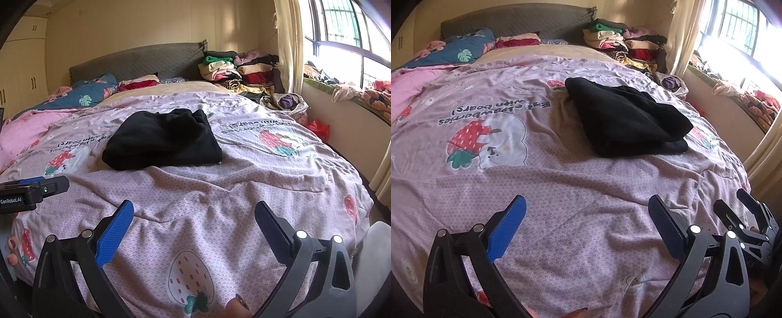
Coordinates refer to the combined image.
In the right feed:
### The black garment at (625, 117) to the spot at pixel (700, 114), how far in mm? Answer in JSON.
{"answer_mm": 1745}

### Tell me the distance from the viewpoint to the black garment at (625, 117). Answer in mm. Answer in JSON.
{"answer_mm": 210}

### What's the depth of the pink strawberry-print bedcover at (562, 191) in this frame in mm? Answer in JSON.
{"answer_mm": 166}

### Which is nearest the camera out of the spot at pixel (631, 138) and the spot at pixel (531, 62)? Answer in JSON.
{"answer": "spot at pixel (631, 138)"}

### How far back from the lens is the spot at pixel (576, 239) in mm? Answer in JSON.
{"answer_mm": 135}

